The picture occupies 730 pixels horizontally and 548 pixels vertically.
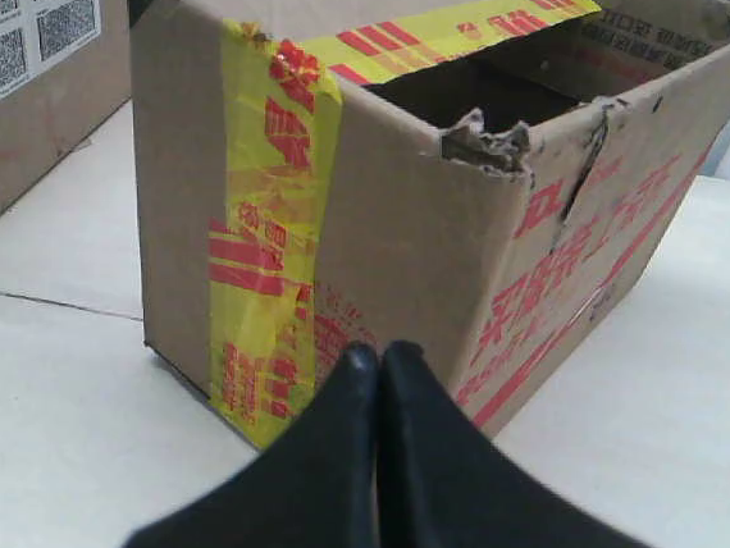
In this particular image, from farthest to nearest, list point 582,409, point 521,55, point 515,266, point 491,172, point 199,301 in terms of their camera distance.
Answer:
point 521,55, point 582,409, point 199,301, point 515,266, point 491,172

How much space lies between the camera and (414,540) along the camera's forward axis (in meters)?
0.062

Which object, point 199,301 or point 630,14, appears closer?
point 199,301

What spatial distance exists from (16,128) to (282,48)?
31.0 centimetres

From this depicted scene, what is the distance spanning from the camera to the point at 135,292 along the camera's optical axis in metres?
0.402

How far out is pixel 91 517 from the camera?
286 mm

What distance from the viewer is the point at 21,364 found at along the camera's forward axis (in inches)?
13.60

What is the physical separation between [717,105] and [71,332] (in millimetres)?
378

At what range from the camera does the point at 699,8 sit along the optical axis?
0.378 m

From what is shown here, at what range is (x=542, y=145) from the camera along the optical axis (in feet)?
0.568

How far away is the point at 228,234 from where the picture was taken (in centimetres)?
26.4

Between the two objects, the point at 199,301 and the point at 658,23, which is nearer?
the point at 199,301

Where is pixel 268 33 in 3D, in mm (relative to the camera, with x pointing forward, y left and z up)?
(207, 32, 80)

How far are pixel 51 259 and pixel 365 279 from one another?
27.6 cm

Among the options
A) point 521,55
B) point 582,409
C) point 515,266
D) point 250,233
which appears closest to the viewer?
point 515,266

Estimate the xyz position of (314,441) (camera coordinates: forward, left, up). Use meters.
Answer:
(0.081, 0.006, -0.021)

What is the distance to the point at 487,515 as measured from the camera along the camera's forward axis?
0.209 feet

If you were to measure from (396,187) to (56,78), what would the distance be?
372 millimetres

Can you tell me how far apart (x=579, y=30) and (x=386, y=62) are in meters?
0.234

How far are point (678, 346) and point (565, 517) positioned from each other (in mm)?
418

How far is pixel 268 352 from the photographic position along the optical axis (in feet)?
0.934

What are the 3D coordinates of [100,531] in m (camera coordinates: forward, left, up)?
(0.282, 0.115, -0.111)

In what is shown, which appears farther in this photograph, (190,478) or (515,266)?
(190,478)
